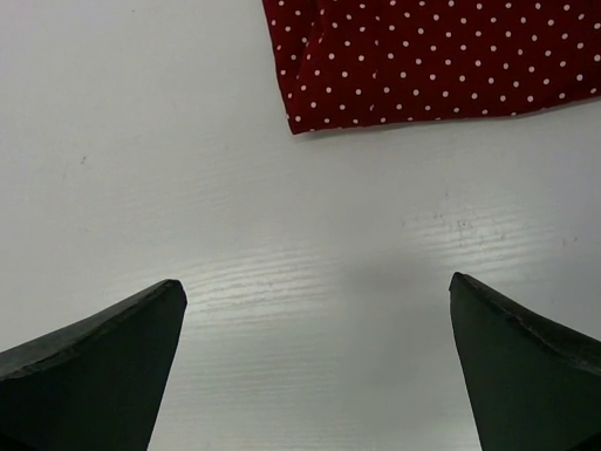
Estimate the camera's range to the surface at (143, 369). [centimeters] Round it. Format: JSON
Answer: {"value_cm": 12}
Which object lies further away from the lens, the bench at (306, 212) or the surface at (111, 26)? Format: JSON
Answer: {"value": "surface at (111, 26)"}
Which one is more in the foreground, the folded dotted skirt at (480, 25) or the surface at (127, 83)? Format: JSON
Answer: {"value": "folded dotted skirt at (480, 25)"}
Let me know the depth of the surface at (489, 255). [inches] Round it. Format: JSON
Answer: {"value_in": 10}
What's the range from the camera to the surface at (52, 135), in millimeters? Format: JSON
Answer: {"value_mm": 345}
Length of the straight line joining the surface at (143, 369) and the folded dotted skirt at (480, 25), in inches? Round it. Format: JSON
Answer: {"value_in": 10}
